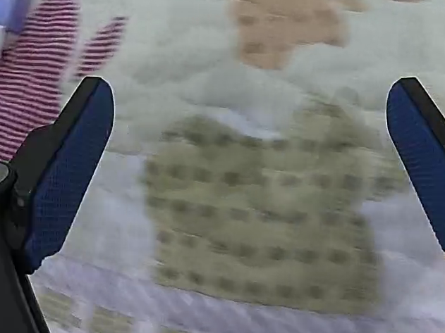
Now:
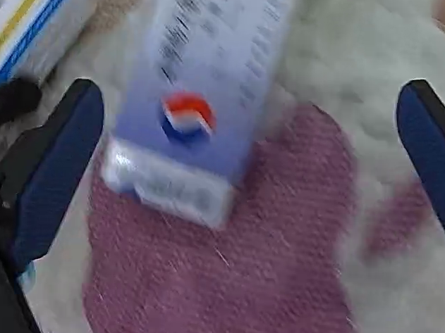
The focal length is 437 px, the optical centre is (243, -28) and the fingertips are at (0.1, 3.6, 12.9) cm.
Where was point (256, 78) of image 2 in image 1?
out of view
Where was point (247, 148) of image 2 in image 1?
[12, 5]
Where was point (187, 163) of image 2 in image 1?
out of view
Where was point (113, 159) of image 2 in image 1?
out of view
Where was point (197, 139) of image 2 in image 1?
out of view
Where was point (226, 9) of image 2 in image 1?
out of view
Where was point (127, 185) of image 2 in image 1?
out of view
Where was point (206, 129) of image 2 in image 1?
out of view
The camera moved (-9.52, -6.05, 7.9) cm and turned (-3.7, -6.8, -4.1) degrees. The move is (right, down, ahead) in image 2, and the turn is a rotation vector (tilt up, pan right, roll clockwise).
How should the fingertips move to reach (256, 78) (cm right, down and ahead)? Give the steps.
In image 1: out of view, so can't triangulate
Depth ≈ 13.7 cm
Right of the camera = (x - centre x) × depth / focal length = (256 - 243) × 13.7 / 437 = 0.4 cm
Down from the camera = (y - centre y) × depth / focal length = (78 - (-28)) × 13.7 / 437 = 3.3 cm
Offset = (right, down, depth) - fingertips = (0.4, 3.3, 13.7) - (0.1, 3.6, 12.9) = (0.3, -0.3, 0.8) cm
Between the fingers? maybe
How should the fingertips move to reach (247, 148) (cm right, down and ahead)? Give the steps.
In image 1: (12, 5)
Lens distortion: large, but it mostly cancels out here
Corrected for the turn = (12, 5) rotated by (3.7, 6.8, 4.1) degrees = (74, -38)
Parallax in y = -38 - 148 = -186 px
Pixels from centre = -38 - (-28) = -10 px
Depth = (focal length × move down - pixels from centre × move ahead) / parallax = (437 × (-6.05) - (-10) × 7.9) / (-186) = (-2643.85 - (-79)) / (-186) = -2564.85 / (-186) = 13.8 cm
Right of the camera ≈ 0.1 cm
Down from the camera ≈ 5.9 cm
Offset = (right, down, depth) - fingertips = (0.1, 5.9, 13.8) - (0.1, 3.6, 12.9) = (0.0, 2.3, 0.9) cm
Between the fingers? no
